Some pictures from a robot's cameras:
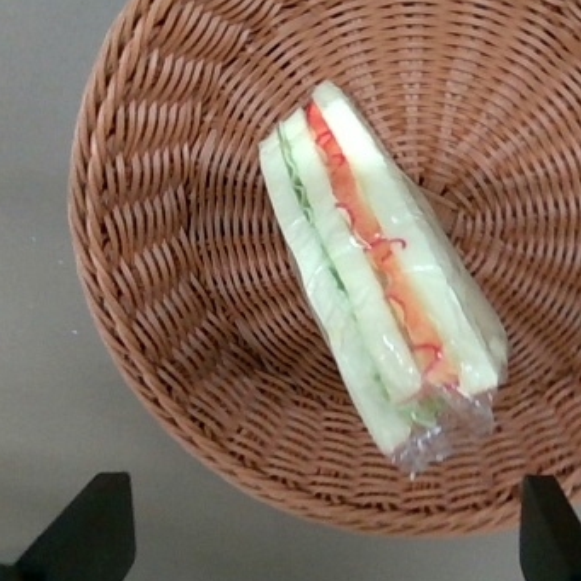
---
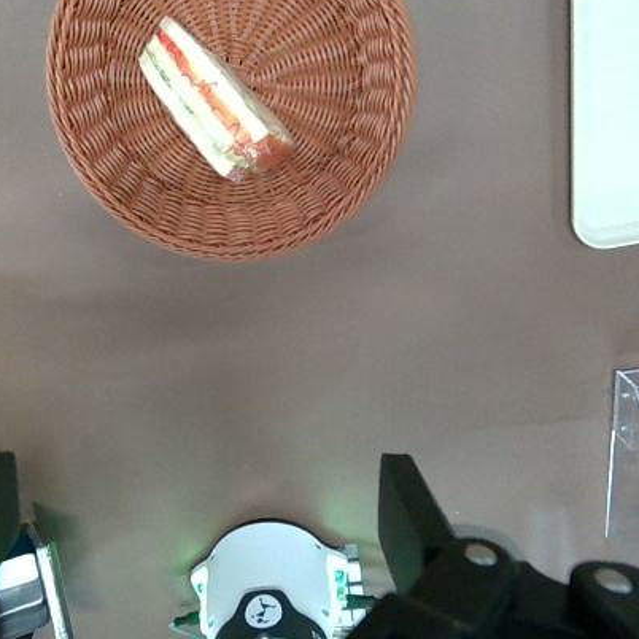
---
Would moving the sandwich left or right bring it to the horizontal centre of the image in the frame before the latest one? left
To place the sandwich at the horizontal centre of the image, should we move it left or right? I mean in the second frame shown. right
